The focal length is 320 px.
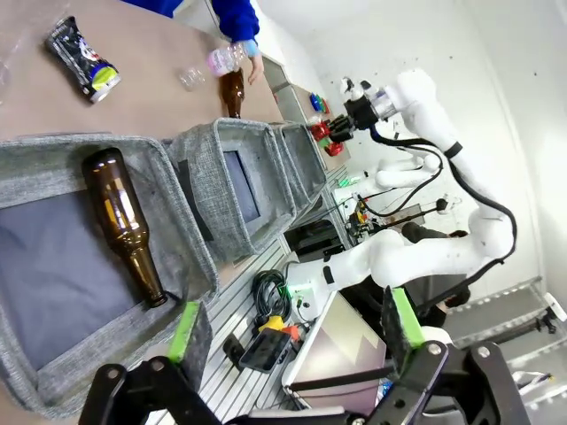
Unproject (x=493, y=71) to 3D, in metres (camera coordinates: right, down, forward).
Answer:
(2.155, -1.500, 2.554)

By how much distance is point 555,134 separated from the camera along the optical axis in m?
1.878

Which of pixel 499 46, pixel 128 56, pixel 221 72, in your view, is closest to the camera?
pixel 128 56

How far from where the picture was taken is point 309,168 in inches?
42.27

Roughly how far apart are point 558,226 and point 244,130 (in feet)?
10.717

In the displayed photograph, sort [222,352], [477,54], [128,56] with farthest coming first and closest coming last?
[477,54], [222,352], [128,56]

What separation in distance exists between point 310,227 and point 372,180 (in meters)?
0.570

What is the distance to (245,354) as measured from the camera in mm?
646

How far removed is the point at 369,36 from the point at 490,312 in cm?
335.1

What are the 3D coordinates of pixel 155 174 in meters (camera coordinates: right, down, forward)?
(-0.169, -0.056, 0.399)

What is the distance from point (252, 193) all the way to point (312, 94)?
175.9 centimetres

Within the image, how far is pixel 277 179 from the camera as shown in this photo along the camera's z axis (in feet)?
2.416

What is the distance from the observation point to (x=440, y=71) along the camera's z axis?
2798mm

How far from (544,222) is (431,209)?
5.562ft

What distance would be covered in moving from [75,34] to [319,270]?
88.0 cm

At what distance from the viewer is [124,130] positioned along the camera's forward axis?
43.1 cm

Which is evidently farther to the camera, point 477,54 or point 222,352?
point 477,54

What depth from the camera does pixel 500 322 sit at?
2.844 m

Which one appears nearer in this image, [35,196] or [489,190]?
[35,196]

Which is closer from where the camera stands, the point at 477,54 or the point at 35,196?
the point at 35,196

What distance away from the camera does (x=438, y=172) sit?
1.877m

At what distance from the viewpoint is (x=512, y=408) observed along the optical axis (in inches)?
2.38

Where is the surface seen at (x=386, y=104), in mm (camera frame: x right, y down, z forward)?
(268, -296, 774)
